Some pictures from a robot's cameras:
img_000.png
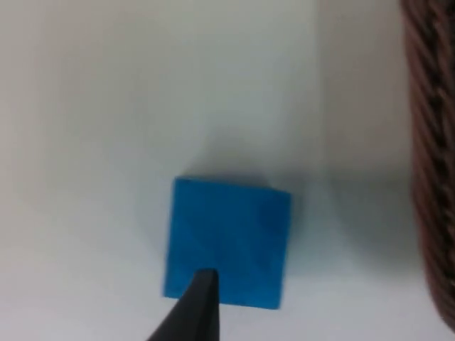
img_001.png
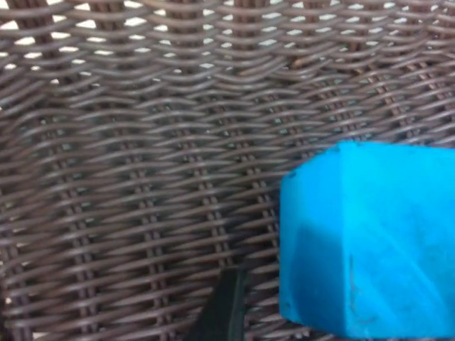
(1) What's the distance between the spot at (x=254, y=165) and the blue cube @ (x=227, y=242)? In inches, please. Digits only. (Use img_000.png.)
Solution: 2.4
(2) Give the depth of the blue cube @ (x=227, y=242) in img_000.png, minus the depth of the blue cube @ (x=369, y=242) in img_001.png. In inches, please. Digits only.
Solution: 2.7
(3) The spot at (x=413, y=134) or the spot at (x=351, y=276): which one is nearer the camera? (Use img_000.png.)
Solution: spot at (x=413, y=134)
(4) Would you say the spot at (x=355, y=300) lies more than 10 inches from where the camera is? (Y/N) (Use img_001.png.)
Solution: N
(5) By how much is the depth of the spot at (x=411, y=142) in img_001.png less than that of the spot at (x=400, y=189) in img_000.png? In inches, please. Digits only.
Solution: 2.0
